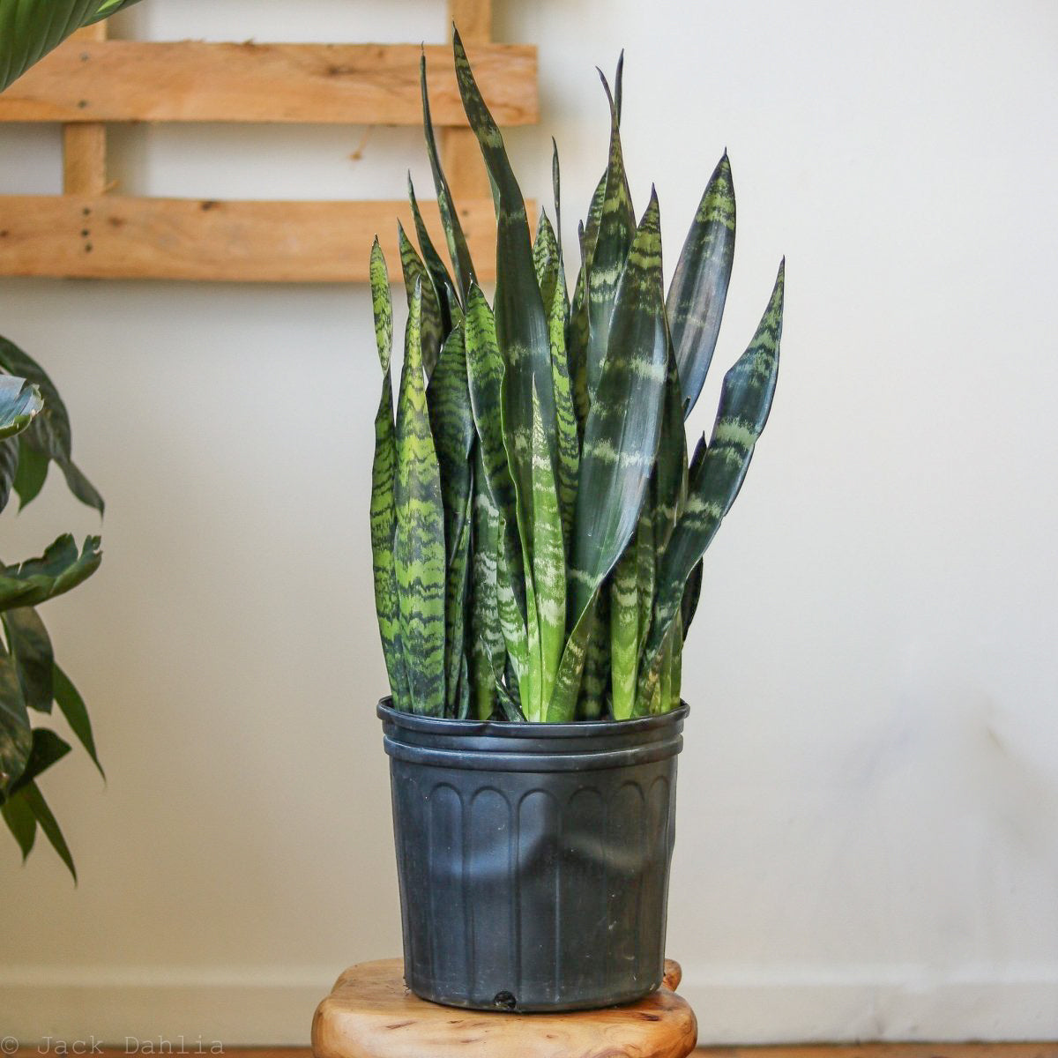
Would you mind estimating how wide the black plastic nursery pot is? Answer in a sentence. It's about 0.24 metres across.
Longest side of the pot rim — how long? Tell me briefly. Approximately 0.26 metres.
wondering how long the potted floor plant at x=548, y=575 is
Answer in a sentence. I make the potted floor plant at x=548, y=575 about 0.79 metres.
how long is the thing, the broad green leaf at x=386, y=493
Tell me briefly. Maybe 0.42 metres.
Please determine how far apart the pot rim at x=528, y=726 and the black plastic nursery pot at x=532, y=857 are. Answer in a sentence. My estimate is 0.11 metres.
Estimate the camera's range to the broad green leaf at x=386, y=493. Answer in a sentence. The camera is 1.58 metres from the broad green leaf at x=386, y=493.
